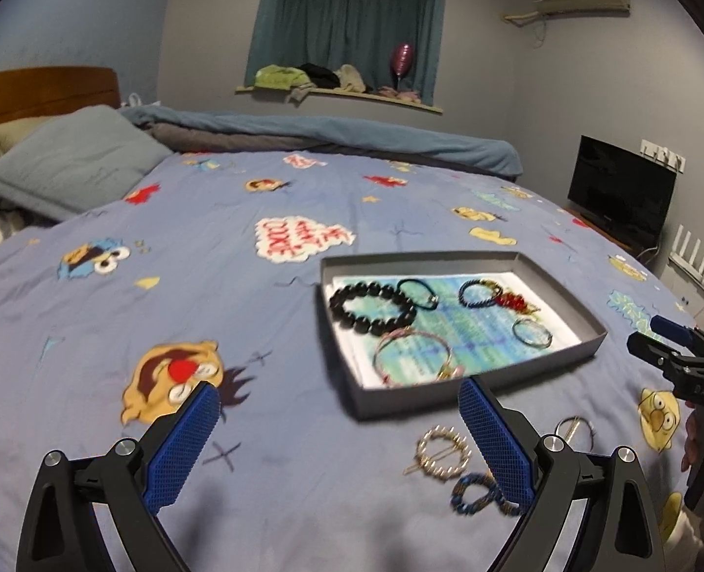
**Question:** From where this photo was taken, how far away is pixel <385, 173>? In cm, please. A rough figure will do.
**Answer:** approx. 91 cm

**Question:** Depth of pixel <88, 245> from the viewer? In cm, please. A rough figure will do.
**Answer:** approx. 33 cm

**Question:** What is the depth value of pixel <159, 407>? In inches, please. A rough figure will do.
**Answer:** approx. 7 in

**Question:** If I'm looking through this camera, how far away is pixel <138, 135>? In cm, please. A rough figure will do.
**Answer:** approx. 79 cm

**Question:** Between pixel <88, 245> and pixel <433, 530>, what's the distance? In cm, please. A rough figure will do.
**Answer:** approx. 54 cm

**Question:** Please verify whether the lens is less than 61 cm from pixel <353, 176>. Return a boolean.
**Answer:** false

